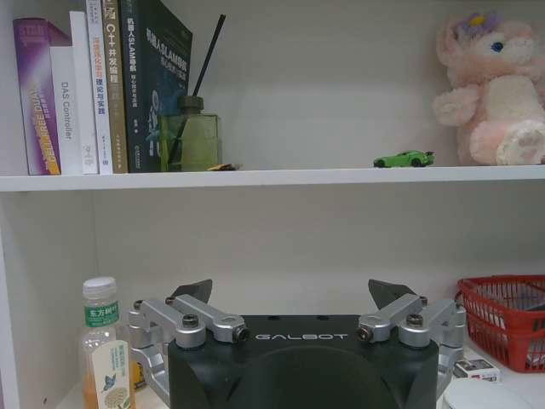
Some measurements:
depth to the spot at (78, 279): 579 millimeters
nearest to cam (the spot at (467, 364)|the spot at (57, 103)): the spot at (57, 103)
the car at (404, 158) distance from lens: 469 millimeters
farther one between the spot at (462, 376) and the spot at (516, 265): the spot at (516, 265)
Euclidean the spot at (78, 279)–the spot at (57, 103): 300 millimeters
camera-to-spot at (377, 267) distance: 692 millimeters
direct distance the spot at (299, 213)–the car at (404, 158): 252 millimeters
